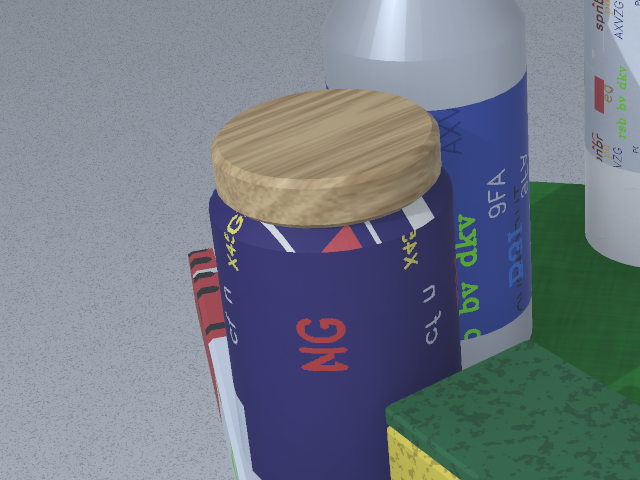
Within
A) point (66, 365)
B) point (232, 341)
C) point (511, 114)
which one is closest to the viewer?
point (232, 341)

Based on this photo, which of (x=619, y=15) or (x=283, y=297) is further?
(x=619, y=15)

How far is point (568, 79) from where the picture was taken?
2356 mm

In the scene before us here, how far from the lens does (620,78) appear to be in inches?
20.63

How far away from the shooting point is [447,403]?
0.42 metres

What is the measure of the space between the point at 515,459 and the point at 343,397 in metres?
0.06

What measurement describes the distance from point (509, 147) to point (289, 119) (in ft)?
0.27

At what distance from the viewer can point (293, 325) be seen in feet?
1.34

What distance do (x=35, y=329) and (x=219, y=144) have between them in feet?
4.72

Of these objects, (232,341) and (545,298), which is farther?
(545,298)

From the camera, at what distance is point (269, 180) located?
0.40 m

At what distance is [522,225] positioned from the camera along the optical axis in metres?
0.49

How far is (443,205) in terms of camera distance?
41.3 cm

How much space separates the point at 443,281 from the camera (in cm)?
42.1

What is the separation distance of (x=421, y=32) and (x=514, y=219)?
7.7cm

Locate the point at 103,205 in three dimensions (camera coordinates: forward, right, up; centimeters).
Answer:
(210.2, -31.3, 5.0)

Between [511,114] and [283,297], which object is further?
[511,114]

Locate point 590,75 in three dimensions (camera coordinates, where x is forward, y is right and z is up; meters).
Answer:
(0.539, 0.100, 0.061)

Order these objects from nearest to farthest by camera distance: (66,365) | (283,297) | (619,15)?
(283,297)
(619,15)
(66,365)

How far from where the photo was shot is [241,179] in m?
0.40

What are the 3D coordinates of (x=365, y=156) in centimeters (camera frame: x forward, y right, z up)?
(40.1, 1.3, 2.3)

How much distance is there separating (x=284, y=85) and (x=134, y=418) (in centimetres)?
95.0

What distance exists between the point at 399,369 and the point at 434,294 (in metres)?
0.02
